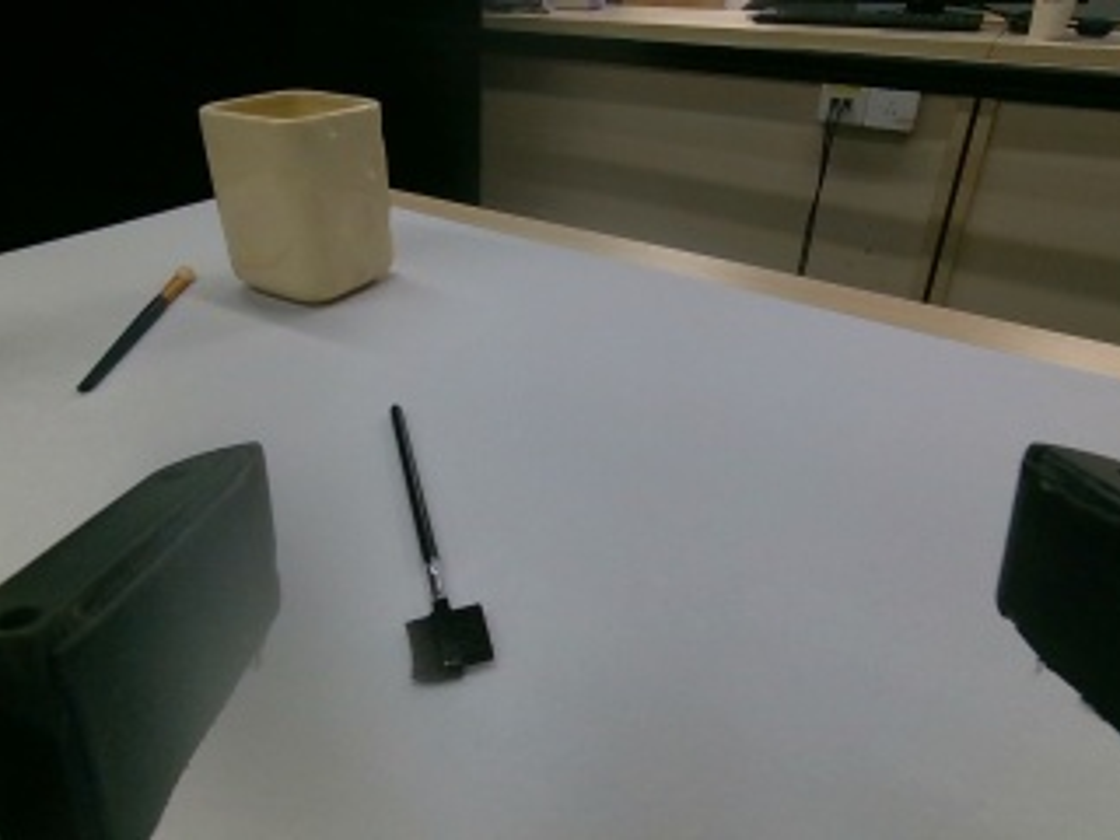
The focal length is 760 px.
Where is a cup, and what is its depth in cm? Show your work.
Position in the image: (295, 145)
Edge pixels: (218, 207), (388, 186)
Span in pixels = sqrt((388 - 218)**2 + (207 - 186)**2) = 171 px
Physical span ~ 10.0 cm
Distance = focal length * physical span / span in pixels = 760 * 10.0 / 171 = 44.4 cm
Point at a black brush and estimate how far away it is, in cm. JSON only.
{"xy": [449, 635], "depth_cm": 23.9}
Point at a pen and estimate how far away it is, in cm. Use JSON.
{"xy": [180, 278], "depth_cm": 49.2}
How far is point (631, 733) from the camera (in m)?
0.214
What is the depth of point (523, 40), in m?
1.321
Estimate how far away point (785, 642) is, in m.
0.242
